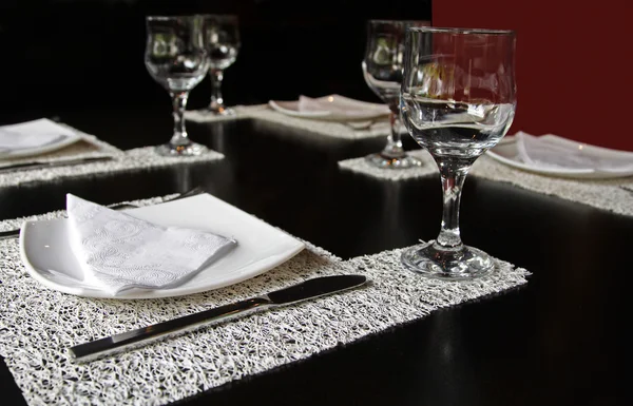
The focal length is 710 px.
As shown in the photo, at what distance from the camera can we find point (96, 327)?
1.77ft

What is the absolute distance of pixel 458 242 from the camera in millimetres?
690

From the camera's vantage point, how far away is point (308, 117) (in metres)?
1.48

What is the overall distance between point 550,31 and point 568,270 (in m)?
1.28

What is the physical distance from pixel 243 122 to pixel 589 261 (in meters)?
0.93

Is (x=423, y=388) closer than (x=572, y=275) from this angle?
Yes

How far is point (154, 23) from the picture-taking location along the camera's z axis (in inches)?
45.1

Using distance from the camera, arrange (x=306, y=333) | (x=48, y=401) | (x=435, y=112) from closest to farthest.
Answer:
(x=48, y=401), (x=306, y=333), (x=435, y=112)

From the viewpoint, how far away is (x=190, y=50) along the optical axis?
3.79ft

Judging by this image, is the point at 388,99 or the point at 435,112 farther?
the point at 388,99

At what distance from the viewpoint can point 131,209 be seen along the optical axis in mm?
798

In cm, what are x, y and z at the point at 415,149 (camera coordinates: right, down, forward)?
(18, -10, 126)

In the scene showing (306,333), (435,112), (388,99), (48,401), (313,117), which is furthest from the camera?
(313,117)

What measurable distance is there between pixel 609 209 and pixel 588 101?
3.28 ft

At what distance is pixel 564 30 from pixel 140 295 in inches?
60.4

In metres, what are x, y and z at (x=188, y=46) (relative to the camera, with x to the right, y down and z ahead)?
(-0.21, -0.26, 1.15)

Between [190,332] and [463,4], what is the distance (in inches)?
65.0

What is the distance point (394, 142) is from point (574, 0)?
87 cm

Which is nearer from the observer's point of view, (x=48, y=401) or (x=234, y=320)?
(x=48, y=401)

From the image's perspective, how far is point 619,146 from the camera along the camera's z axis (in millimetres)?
1755

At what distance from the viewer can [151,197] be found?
93 cm

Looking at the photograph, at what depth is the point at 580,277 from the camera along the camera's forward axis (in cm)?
68

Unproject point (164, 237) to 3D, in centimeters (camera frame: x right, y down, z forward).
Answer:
(-15, 3, 68)
